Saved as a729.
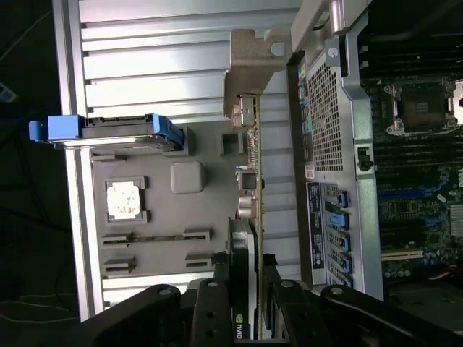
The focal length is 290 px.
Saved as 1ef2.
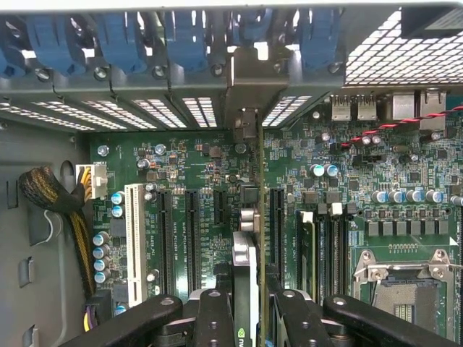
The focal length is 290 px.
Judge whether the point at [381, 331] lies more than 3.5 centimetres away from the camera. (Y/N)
Y.
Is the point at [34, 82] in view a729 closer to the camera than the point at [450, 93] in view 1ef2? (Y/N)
N.
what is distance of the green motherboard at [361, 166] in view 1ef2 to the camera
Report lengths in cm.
20.9
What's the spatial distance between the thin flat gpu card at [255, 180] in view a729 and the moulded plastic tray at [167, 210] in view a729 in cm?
27.2
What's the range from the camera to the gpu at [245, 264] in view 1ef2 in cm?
12.9
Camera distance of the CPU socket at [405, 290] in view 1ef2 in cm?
21.0
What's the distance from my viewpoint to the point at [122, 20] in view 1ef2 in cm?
8.0
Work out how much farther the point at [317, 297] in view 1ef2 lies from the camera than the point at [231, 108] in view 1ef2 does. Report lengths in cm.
7.7
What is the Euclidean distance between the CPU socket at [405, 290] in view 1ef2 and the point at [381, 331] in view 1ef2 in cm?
16.0
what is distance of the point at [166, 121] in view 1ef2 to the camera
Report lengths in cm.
16.9
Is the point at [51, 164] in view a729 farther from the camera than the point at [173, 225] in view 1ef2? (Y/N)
Y.
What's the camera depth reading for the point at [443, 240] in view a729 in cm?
38.9
